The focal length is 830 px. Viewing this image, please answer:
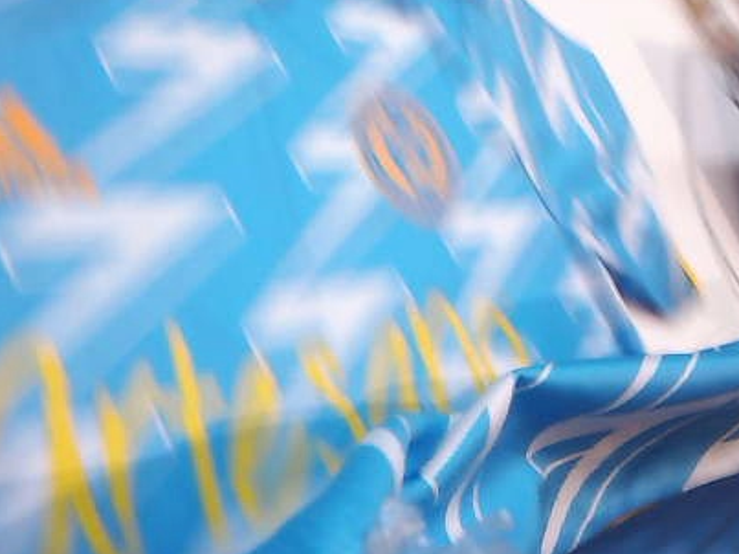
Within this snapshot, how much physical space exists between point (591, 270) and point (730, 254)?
22.2 cm

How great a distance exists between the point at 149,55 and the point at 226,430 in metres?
0.155

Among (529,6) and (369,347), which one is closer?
(369,347)

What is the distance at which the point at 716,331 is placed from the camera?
0.594 m

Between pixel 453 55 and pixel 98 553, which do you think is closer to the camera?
pixel 98 553

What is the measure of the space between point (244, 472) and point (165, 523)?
0.115 ft

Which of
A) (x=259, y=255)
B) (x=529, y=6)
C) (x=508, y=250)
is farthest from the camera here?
(x=529, y=6)

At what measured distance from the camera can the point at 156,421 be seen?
28.1cm

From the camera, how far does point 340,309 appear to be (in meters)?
0.356

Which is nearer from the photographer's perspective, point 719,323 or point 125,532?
point 125,532

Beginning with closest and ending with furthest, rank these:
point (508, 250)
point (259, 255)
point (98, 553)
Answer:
1. point (98, 553)
2. point (259, 255)
3. point (508, 250)

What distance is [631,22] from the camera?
70.2cm

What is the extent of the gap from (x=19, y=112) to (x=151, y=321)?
8.5 centimetres

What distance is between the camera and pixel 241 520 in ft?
0.930

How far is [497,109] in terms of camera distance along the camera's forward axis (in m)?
0.505

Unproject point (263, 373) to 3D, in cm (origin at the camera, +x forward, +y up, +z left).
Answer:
(31.7, -3.7, 4.0)

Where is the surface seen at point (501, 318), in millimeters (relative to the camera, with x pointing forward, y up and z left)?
(430, -21, -69)

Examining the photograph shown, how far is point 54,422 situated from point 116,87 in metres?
0.135

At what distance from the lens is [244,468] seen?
0.294m

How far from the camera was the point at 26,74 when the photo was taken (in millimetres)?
300

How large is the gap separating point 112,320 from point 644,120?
19.32 inches

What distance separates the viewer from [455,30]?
0.501m

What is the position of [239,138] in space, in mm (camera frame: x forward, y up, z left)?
(356, 59, 55)
